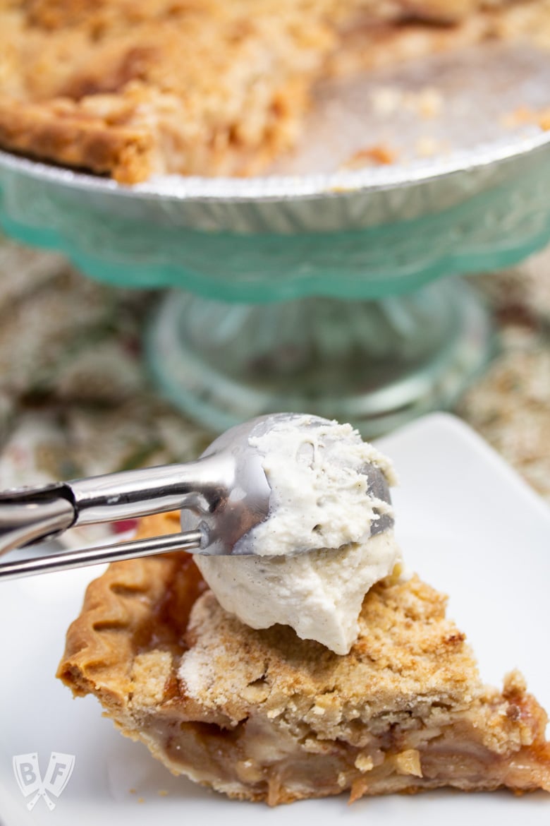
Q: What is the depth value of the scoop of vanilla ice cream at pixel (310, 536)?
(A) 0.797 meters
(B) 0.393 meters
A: B
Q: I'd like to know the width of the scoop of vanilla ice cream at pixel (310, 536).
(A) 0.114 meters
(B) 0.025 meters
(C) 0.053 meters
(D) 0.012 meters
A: C
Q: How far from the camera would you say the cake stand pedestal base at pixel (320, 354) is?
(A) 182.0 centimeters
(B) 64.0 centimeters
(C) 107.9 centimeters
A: B
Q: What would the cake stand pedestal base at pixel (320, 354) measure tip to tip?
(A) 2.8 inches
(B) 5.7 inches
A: B
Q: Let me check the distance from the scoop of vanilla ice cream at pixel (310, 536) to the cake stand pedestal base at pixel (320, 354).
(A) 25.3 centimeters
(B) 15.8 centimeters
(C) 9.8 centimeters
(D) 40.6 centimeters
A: A
